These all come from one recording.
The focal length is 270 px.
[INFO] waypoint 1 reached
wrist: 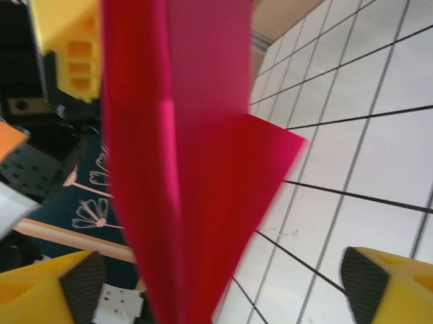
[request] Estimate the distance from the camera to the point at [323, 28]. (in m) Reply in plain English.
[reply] The point at [323, 28] is at a depth of 0.525 meters.
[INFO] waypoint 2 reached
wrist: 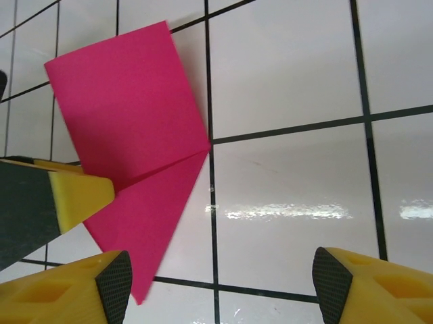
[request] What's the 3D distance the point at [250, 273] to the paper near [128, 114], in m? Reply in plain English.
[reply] The Euclidean distance from the point at [250, 273] to the paper near [128, 114] measures 0.134 meters.
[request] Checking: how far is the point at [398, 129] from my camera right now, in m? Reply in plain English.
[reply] The point at [398, 129] lies at roughly 0.140 meters from the camera.
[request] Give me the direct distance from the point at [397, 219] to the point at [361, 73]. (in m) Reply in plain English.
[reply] Taking depth into account, the point at [397, 219] and the point at [361, 73] are 0.083 meters apart.
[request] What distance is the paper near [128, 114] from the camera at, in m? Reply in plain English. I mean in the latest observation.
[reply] The paper near [128, 114] is at a depth of 0.186 meters.
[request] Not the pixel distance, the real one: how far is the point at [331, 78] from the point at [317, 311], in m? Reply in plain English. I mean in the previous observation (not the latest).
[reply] The distance of the point at [331, 78] from the point at [317, 311] is about 0.346 meters.
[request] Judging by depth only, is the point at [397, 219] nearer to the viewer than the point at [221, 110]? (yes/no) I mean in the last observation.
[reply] Yes
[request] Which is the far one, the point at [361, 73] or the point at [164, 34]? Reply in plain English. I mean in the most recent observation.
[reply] In terms of distance to the camera, between the point at [361, 73] and the point at [164, 34] the larger belongs to the point at [164, 34].
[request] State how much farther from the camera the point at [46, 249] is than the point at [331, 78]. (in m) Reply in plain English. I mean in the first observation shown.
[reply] The depth offset of the point at [46, 249] relative to the point at [331, 78] is 0.241 meters.
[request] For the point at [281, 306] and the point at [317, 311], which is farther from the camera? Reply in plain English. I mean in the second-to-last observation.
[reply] Between the point at [317, 311] and the point at [281, 306], the one that lies farther from the camera is the point at [281, 306].
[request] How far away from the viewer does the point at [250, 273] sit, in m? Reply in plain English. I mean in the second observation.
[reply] From the lens, the point at [250, 273] is about 0.170 meters away.
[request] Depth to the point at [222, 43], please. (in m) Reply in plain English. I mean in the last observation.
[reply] In camera coordinates, the point at [222, 43] has a depth of 0.198 meters.
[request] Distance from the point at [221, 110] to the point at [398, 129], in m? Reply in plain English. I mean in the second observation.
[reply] The distance separating the point at [398, 129] and the point at [221, 110] is roughly 0.109 meters.
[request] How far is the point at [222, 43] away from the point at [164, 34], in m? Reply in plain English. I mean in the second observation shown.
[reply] Taking depth into account, the point at [222, 43] and the point at [164, 34] are 0.043 meters apart.
